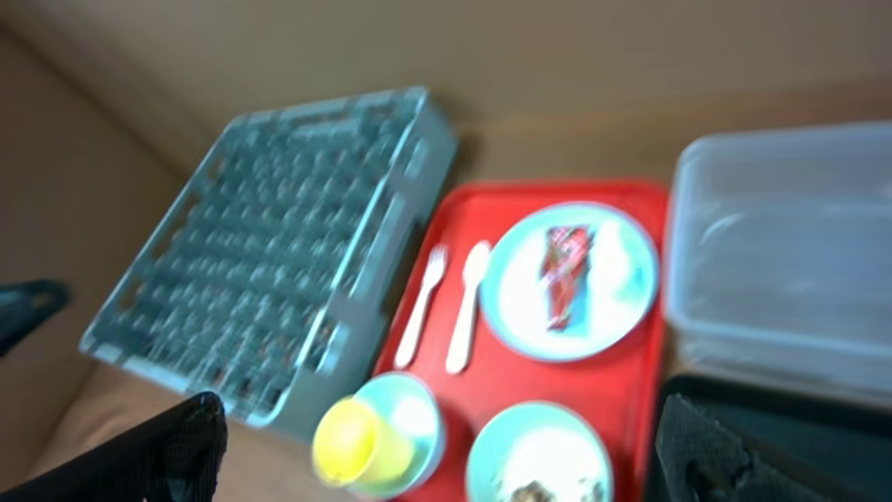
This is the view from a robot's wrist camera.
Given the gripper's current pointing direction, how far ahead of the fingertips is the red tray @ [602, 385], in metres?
0.266
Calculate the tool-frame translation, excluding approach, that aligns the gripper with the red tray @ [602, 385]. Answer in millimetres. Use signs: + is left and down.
-152, 225
